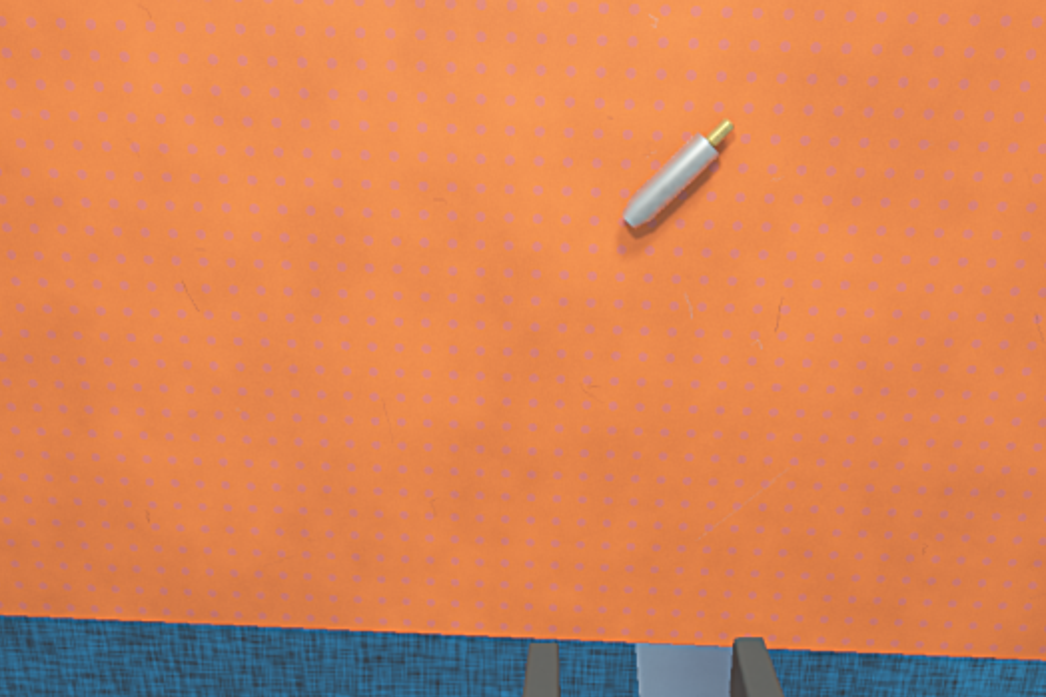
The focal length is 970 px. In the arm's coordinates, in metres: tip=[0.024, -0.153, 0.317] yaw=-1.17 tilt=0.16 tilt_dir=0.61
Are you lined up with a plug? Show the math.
Plug: at (675, 174)
Spot straight below the gripper: (607, 234)
Offset right in the picture ≈ 0.024 m
Offset up in the picture ≈ 0.024 m
Picture right, in the arm's axes = (cos(yaw), sin(yaw)) = (cos(-1.17), sin(-1.17)) = (0.390, -0.921)
Picture up, in the arm's axes = (-sin(yaw), cos(yaw)) = (0.921, 0.390)
Move = offset right × picture right + offset up × picture up = 0.024 × (0.390, -0.921) + 0.024 × (0.921, 0.390) = (0.031, -0.013) m
Goal = tip + move = (0.024, -0.153) + (0.031, -0.013) = (0.055, -0.166) m
Distance to move = √(0.031² + (-0.013)²) = 0.034 m
Lined up (within 0.02 m)? 0.034 ≥ 0.02, so no
